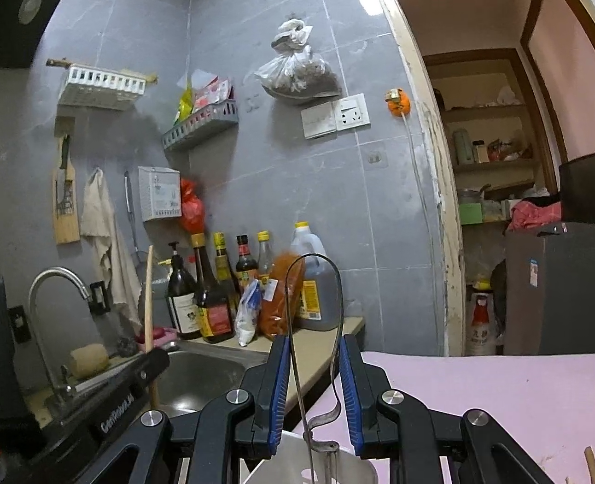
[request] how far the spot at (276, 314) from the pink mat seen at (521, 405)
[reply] 50.7 cm
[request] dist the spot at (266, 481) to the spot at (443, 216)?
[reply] 60.2 cm
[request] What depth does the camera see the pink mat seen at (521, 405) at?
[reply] 21.2 cm
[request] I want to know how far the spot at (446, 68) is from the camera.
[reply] 154.7 cm
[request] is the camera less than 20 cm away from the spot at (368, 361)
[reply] No
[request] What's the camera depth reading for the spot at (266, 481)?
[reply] 12.1 cm
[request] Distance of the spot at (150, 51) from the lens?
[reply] 75.7 cm
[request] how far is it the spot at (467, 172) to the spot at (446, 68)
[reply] 79.6 cm
